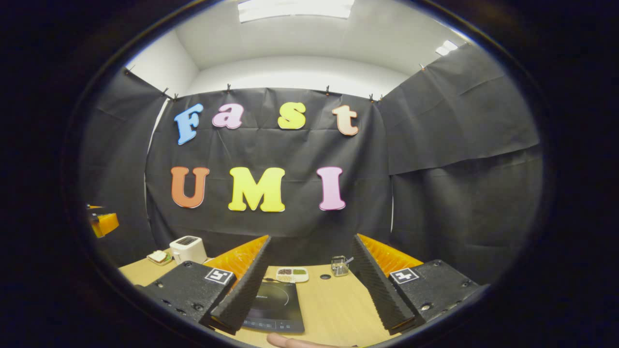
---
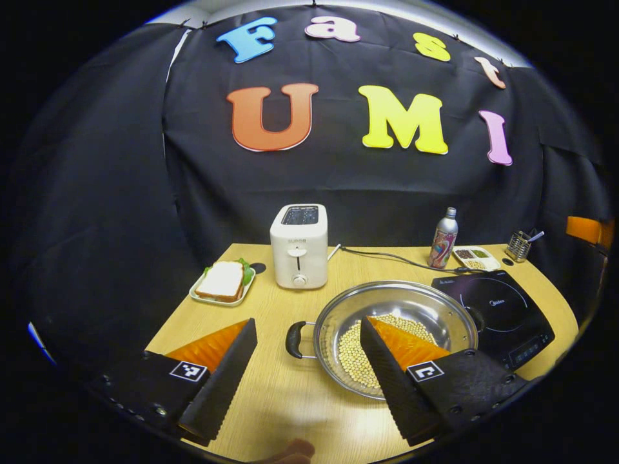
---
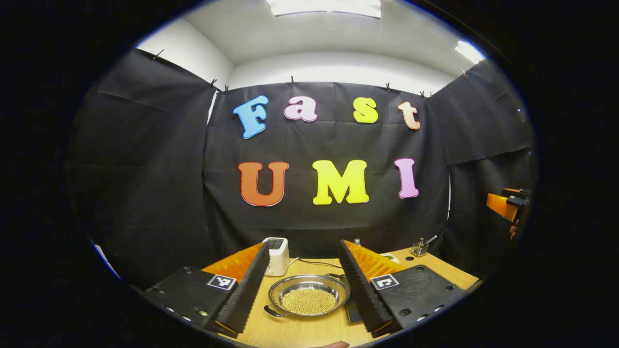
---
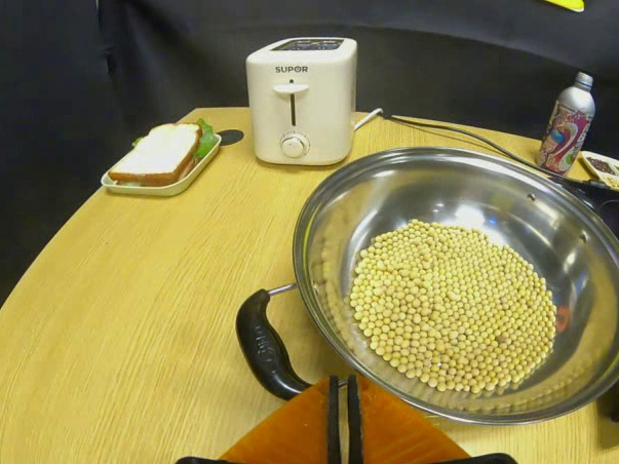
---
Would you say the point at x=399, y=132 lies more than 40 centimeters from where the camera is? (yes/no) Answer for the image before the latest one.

yes

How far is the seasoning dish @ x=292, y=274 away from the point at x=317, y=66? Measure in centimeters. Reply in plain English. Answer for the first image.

Straight line: 219.4 centimeters.

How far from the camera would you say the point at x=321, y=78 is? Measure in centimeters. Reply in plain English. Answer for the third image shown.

About 112.7 centimeters.

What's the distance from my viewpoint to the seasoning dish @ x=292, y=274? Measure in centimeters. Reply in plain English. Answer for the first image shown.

That's 65.5 centimeters.

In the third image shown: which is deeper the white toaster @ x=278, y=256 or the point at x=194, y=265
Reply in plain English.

The point at x=194, y=265 is the farther one.

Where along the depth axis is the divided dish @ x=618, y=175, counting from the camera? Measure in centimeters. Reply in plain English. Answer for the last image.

About 38.0 centimeters from the camera.

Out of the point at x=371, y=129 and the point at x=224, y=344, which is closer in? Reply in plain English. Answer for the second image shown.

The point at x=224, y=344, it seems.

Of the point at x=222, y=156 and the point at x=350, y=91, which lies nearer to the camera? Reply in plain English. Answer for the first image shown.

The point at x=222, y=156 is closest.

